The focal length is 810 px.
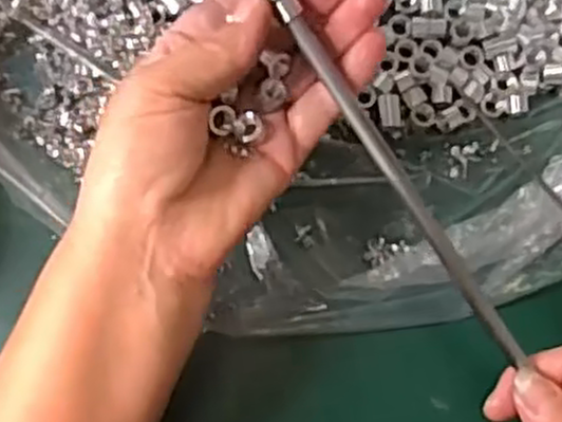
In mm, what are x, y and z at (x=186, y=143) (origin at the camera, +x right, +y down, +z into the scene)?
(-36, -25, 308)

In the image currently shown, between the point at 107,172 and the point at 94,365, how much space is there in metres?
0.074

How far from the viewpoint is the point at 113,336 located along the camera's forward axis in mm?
309

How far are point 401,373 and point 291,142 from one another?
13.0 cm

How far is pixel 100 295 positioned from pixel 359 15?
151mm

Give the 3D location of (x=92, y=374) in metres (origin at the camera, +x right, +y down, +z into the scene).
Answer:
(-0.073, 0.063, 0.307)

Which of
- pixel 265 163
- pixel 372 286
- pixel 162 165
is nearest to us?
pixel 162 165

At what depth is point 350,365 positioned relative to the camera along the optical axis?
1.272ft

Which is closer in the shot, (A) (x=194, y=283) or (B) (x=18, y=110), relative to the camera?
(A) (x=194, y=283)

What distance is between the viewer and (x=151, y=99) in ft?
1.000

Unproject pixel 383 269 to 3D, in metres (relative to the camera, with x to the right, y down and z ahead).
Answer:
(0.050, 0.029, 0.394)

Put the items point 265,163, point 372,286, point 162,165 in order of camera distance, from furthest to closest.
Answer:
point 372,286 → point 265,163 → point 162,165

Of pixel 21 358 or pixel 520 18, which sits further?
pixel 520 18

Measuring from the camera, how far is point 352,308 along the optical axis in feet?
1.250

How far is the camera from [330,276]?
1.286 feet

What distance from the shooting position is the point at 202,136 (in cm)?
31.6

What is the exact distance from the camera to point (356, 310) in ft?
1.250

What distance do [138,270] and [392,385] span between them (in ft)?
0.488

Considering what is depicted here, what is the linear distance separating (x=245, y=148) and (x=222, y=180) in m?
0.019

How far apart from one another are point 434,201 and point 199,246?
14.1cm

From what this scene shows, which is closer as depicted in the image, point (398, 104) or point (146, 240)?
point (146, 240)

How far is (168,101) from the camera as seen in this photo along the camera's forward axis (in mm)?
305

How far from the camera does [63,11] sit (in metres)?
0.405
